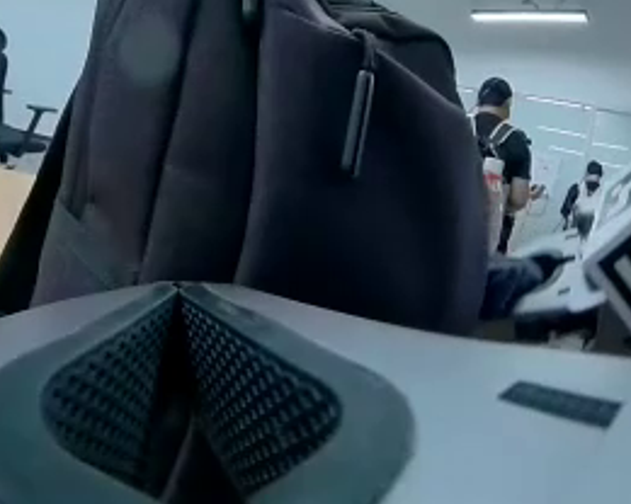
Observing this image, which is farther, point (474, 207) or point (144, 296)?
point (474, 207)

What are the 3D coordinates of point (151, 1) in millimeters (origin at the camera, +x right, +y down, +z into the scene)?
(-55, -90, 102)

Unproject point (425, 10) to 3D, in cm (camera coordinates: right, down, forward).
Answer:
(194.1, -342.0, 500.4)

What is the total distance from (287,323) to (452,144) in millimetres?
125

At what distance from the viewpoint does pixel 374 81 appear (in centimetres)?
13.2

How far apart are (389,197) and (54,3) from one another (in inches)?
185.94

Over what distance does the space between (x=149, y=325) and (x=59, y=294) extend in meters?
0.085

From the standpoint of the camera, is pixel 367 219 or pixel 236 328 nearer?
pixel 236 328

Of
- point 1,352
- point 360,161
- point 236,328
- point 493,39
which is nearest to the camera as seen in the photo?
point 1,352

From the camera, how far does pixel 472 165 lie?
0.676 ft

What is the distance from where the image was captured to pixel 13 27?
255.5 cm

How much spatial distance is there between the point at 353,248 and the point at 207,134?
64 mm

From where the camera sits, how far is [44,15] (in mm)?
2737

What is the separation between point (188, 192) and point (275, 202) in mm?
28

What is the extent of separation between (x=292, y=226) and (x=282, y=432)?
0.187 feet

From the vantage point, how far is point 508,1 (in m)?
4.367

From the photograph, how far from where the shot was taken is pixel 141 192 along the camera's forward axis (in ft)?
0.382

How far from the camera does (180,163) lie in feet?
0.367

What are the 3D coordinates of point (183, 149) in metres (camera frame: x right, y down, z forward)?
(-0.042, -0.032, 0.111)

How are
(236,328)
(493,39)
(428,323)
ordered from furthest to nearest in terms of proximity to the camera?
1. (493,39)
2. (428,323)
3. (236,328)

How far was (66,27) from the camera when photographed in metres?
2.987

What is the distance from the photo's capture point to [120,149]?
116 mm

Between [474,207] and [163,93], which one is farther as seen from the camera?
[474,207]
